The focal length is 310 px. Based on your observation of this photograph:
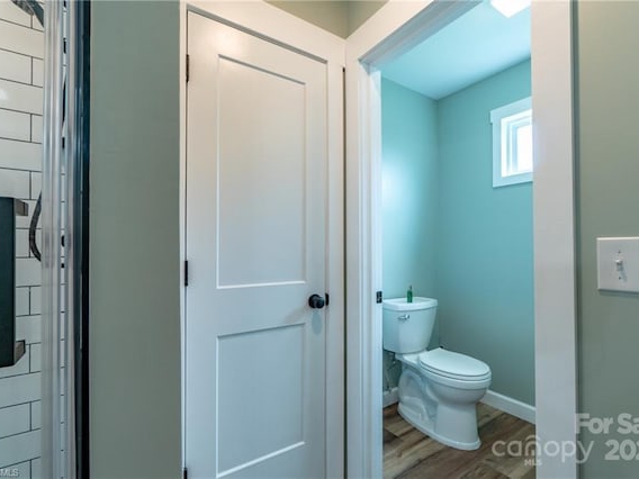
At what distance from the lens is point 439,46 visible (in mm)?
1868

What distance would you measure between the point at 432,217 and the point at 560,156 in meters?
1.82

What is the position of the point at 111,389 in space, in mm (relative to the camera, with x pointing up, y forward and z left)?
(-170, 357, 235)

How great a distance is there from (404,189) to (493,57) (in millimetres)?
1010

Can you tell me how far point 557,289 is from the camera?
73 centimetres

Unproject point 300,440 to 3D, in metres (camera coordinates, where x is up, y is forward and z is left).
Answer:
(-0.87, 1.33, 0.08)

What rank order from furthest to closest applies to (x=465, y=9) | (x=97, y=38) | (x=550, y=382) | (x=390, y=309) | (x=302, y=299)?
(x=390, y=309) > (x=302, y=299) > (x=465, y=9) > (x=550, y=382) > (x=97, y=38)

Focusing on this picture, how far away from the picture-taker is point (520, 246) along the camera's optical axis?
6.55ft

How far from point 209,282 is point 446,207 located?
6.73 ft

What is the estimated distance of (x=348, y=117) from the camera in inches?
55.8

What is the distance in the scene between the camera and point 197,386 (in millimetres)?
1109

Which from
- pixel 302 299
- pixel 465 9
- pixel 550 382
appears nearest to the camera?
pixel 550 382

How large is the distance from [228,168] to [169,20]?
803 millimetres

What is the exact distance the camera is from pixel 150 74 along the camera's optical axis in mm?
380

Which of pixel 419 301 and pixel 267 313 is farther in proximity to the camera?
pixel 419 301

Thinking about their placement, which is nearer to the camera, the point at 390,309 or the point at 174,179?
the point at 174,179

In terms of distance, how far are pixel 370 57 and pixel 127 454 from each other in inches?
59.0

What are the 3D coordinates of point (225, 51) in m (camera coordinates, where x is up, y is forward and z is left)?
(0.71, 1.17, 0.35)

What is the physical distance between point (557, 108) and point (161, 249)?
92 centimetres

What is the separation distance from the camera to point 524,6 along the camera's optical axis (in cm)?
150

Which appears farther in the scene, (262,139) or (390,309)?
(390,309)

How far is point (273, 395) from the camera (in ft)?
4.17

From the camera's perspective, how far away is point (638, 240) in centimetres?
63
